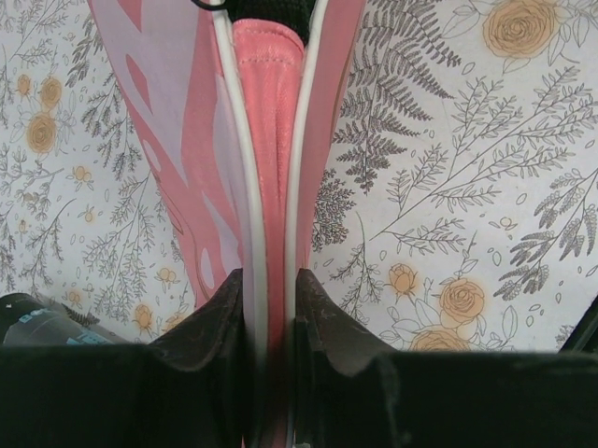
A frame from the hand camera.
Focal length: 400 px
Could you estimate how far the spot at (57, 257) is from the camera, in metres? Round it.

0.37 m.

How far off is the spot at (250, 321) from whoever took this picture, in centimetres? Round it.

9 cm.

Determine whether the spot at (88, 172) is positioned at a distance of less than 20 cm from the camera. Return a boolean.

False

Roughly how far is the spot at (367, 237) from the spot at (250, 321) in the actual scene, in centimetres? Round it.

20 cm.

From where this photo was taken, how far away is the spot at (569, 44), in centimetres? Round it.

25 cm.

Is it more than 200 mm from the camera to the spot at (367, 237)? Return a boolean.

True

